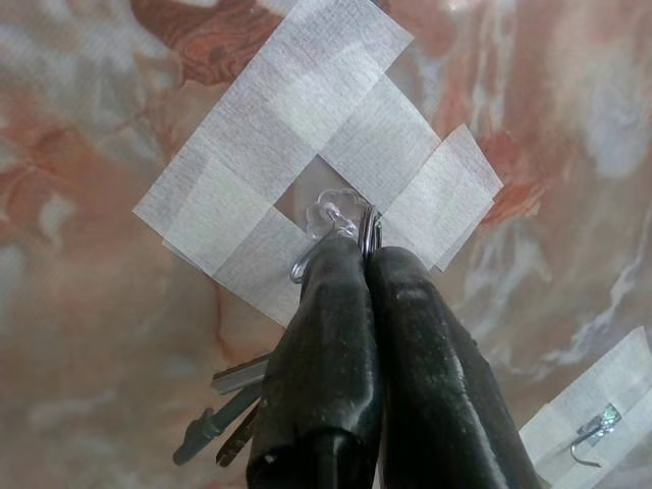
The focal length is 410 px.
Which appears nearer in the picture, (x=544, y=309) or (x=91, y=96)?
(x=91, y=96)

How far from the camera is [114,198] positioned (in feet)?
0.419

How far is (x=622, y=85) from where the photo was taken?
16.5 cm

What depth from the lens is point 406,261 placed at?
85mm

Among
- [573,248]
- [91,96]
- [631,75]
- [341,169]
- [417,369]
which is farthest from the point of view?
[573,248]

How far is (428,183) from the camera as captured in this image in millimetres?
155

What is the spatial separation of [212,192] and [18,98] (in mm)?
57

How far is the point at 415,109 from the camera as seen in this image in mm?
143

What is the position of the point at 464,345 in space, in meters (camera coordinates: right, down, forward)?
(0.021, 0.017, 0.063)

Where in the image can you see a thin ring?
[366, 226]

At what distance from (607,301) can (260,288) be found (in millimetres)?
181

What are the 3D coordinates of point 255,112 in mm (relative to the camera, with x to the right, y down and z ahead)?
(-22, -38, 129)

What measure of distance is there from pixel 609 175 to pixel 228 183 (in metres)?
0.165

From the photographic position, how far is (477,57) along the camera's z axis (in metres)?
0.143

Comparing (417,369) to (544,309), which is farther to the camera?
(544,309)

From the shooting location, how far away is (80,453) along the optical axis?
0.159 meters

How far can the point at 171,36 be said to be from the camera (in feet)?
0.381

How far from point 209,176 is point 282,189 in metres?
0.024
